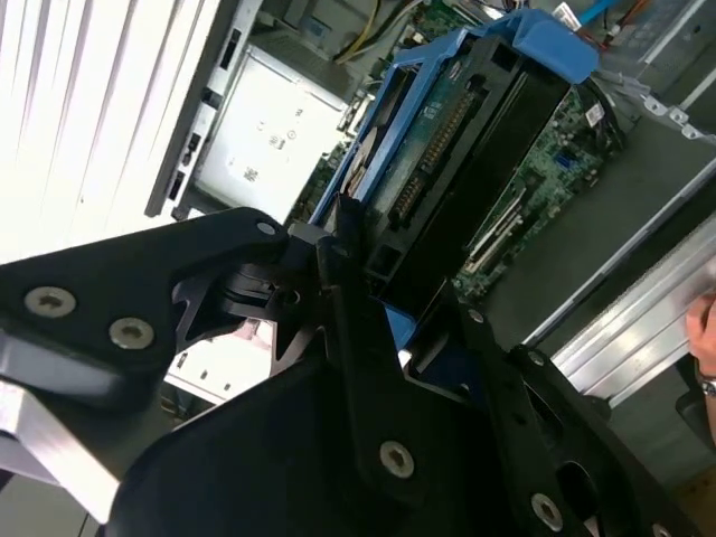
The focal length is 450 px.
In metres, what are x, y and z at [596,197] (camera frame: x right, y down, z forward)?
(0.234, -0.067, 0.428)

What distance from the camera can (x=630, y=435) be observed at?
189.1cm

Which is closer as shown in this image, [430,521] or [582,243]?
[430,521]

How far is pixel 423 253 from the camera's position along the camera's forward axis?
0.122 m

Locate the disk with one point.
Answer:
[470,168]

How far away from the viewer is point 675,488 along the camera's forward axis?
6.624ft

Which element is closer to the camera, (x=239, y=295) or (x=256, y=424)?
(x=256, y=424)

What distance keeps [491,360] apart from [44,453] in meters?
0.084

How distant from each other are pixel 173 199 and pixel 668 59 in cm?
46.6

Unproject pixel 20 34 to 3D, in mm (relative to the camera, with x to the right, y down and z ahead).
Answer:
(-351, -243, 460)

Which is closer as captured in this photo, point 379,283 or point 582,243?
point 379,283

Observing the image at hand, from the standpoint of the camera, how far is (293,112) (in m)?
0.318

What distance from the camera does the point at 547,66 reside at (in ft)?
0.337

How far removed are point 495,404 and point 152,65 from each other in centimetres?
50.7

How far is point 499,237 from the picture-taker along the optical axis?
1.628ft

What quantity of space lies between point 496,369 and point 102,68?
535 mm

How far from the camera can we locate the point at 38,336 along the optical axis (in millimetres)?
60

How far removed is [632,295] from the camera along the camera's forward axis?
55.0cm
